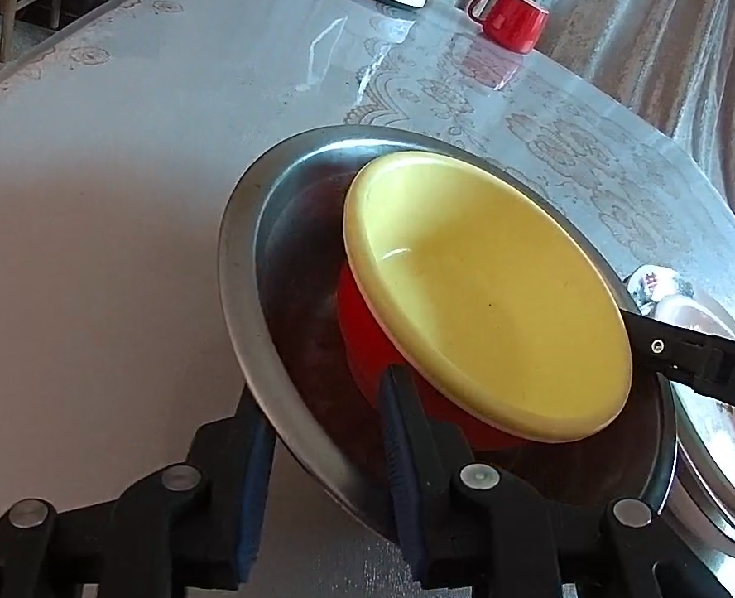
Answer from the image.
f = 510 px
<question>Please tell me the depth of the red mug at (513, 19) as seen from the camera. Roughly is fine.</question>
<answer>669 millimetres.</answer>
<question>If you measured from the camera, how much farther would point (390, 115) be than the wide steel bowl at (280, 197)? Roughly is fine.</question>
<answer>198 millimetres.</answer>
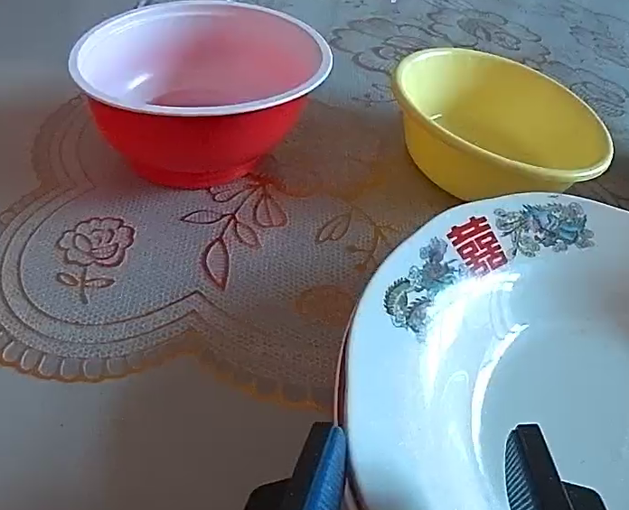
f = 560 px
<question>Please tell me the depth of point (616, 172) as seen from the camera. Roughly is fine.</question>
<answer>309 millimetres.</answer>
<question>If you measured from the camera, how much farther would the red bowl at (200, 87) be than point (90, 403)? Roughly is fine.</question>
<answer>113 millimetres.</answer>
